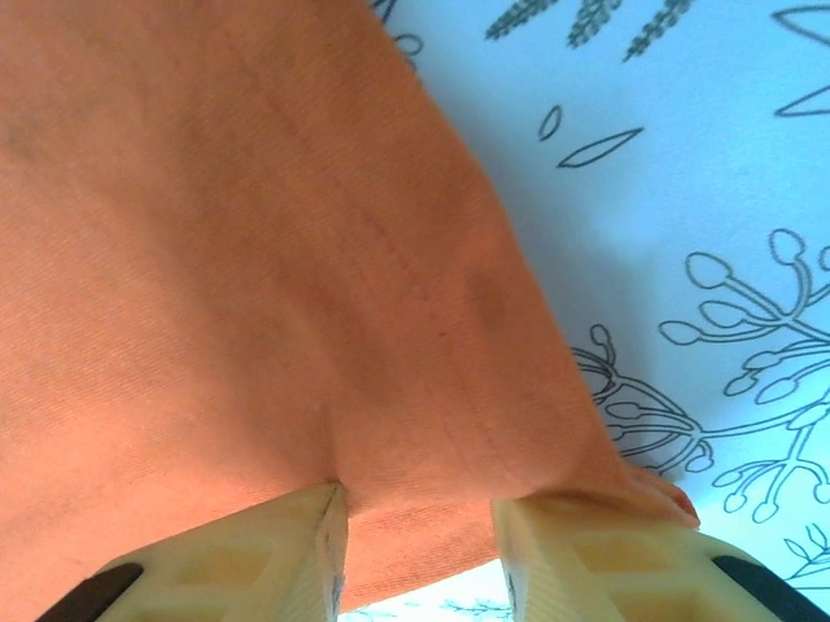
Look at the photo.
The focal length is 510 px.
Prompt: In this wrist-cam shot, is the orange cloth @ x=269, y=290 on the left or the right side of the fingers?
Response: Left, I think.

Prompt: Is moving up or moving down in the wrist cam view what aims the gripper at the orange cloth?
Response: The gripper should go up.

